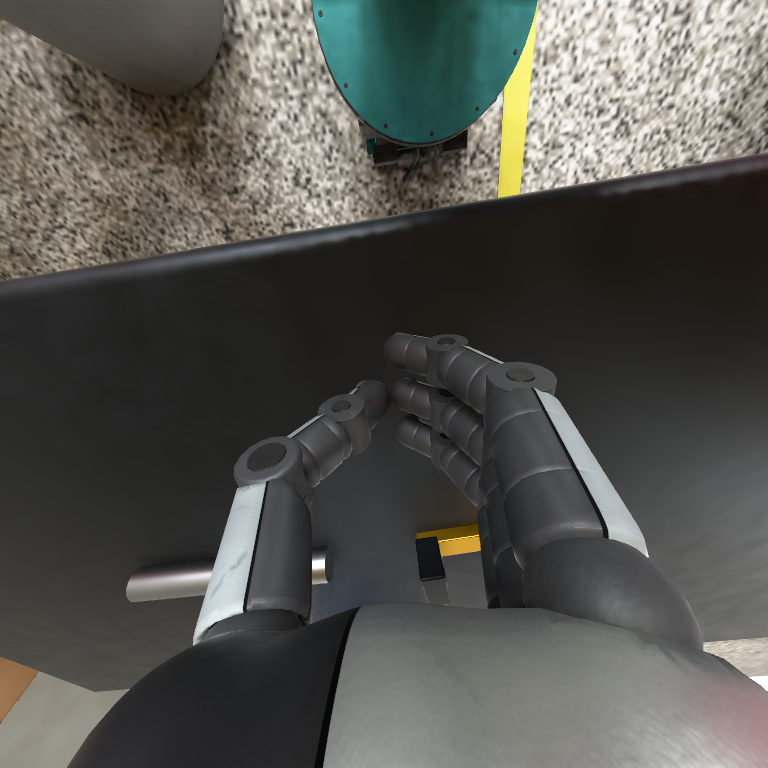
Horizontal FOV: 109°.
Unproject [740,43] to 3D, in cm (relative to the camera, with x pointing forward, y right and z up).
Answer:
(72.9, 95.0, 90.7)

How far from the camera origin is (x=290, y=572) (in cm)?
6.2

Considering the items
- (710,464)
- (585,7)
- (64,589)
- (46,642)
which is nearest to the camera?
(710,464)

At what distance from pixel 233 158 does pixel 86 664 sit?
1364 millimetres

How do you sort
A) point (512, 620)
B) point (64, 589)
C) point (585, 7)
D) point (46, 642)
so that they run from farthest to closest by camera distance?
point (585, 7) → point (46, 642) → point (64, 589) → point (512, 620)

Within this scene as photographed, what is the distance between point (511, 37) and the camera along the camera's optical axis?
547 mm

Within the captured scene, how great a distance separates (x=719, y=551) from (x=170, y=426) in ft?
2.63

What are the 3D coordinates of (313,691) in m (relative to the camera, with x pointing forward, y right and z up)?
(0.026, -0.007, -0.029)

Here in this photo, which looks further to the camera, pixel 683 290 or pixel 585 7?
pixel 585 7

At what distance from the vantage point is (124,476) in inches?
12.36

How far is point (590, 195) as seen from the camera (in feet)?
0.61

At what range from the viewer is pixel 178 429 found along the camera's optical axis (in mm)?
280

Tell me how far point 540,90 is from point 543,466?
3.855ft

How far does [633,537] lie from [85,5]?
3.121 ft

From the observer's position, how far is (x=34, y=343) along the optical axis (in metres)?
0.23

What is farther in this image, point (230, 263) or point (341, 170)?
point (341, 170)

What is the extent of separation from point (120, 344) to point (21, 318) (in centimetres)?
7.0

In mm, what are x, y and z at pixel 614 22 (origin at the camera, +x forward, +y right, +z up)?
(704, 593, 930)

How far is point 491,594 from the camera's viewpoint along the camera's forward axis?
0.08 m

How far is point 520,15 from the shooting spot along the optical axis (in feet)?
1.75

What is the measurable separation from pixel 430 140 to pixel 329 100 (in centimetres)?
37.8

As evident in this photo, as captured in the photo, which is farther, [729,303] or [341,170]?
[341,170]

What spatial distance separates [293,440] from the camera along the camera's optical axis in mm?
96
